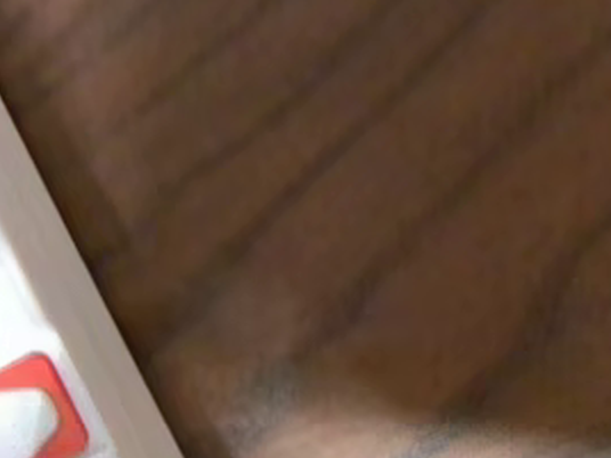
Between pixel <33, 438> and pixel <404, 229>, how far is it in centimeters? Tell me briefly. The distance from pixel <404, 229> to pixel <33, 438> is 6.2 centimeters.
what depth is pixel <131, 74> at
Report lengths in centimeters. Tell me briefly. Pixel <131, 74> has a depth from the camera of 12.4 centimeters.
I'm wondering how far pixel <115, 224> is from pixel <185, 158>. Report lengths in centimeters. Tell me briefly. The straight-line distance between pixel <185, 158> and pixel <115, 224> is 1.6 centimeters.
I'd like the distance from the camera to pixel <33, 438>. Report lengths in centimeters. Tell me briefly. From the lens, pixel <33, 438> is about 10.7 centimeters away.
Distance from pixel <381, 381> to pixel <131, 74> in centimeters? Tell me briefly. Measured point to point, pixel <131, 74> and pixel <381, 381> are 6.4 centimeters apart.
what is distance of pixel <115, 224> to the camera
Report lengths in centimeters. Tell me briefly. In this image, the depth of pixel <115, 224> is roughly 12.4 centimeters.
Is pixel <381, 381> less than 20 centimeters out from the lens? Yes
